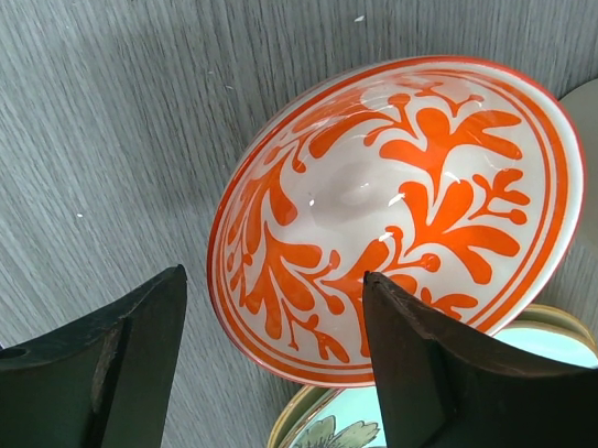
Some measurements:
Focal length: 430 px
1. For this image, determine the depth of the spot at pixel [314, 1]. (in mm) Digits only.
141
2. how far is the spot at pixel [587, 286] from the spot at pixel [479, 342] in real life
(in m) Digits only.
0.210
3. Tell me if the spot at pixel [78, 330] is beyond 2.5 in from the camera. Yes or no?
yes
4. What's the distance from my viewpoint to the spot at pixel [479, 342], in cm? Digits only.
8.5
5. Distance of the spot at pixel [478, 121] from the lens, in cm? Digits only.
13.7
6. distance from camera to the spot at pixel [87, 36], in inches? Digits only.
5.2
